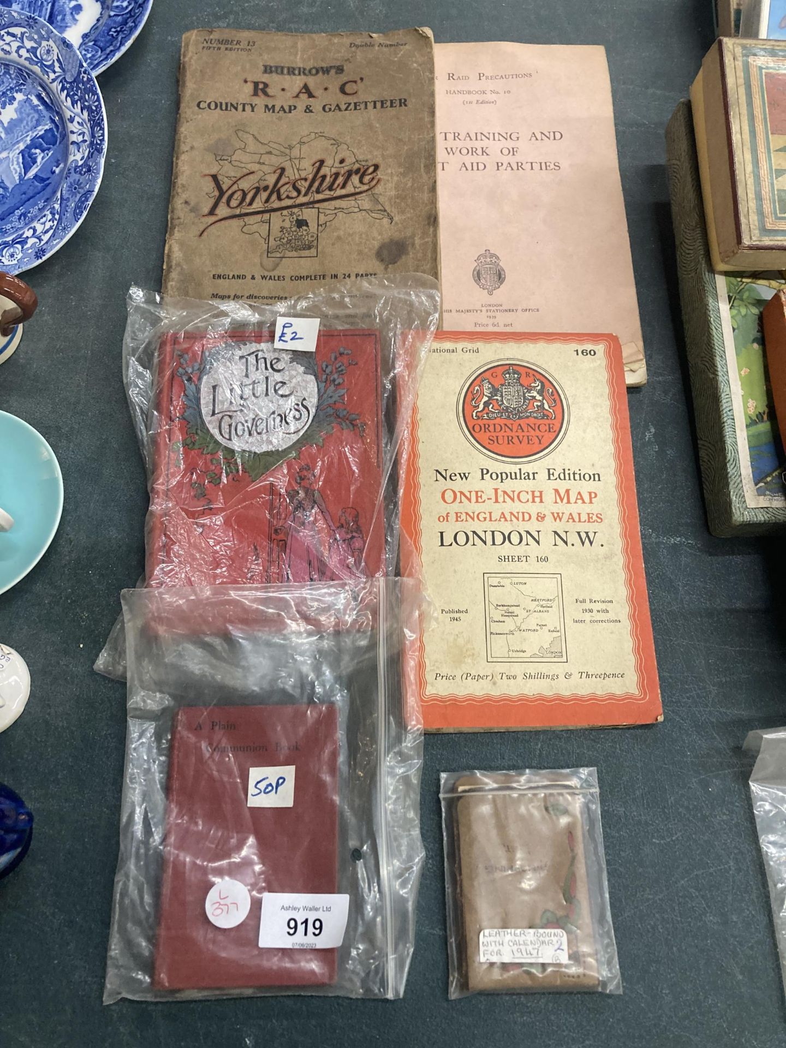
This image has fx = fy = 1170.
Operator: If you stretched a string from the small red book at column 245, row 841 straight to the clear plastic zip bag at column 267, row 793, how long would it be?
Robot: ~1.0 inches.
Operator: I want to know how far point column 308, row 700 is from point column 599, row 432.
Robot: ~8.5 inches.
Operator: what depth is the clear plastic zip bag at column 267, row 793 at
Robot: ~22.4 inches.
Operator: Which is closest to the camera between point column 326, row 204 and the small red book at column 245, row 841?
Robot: The small red book at column 245, row 841.
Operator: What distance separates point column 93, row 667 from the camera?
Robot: ~23.8 inches.
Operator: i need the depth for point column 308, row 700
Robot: ~23.2 inches.
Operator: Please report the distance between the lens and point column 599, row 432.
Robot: ~25.5 inches.
